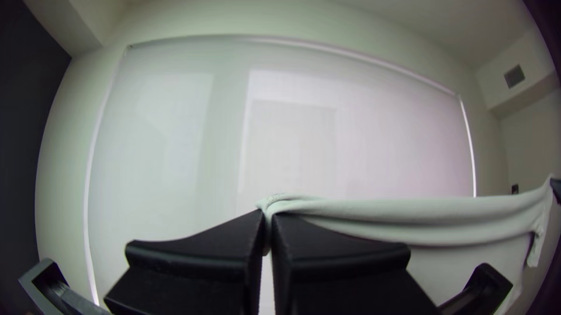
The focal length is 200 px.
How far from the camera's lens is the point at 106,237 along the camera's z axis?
0.522 meters

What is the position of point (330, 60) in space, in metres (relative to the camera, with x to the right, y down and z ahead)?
(0.247, -0.395, 0.702)

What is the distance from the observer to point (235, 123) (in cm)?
62.9

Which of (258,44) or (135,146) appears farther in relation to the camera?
(258,44)

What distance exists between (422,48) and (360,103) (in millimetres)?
676

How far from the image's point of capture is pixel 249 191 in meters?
0.590

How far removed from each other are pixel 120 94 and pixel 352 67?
96.0 cm

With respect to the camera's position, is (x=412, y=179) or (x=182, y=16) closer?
(x=412, y=179)

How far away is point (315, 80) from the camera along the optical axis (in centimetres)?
67.7

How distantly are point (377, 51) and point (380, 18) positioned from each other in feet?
1.037

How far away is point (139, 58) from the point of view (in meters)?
0.681

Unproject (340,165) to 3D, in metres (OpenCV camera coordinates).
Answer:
(0.233, 0.019, 0.621)

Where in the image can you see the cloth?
(374, 216)

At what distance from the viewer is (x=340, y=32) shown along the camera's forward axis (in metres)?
0.717

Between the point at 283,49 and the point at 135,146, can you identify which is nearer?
the point at 135,146

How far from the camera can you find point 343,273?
3.9 cm

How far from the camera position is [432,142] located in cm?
66.2

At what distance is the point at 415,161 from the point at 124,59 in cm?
134.1
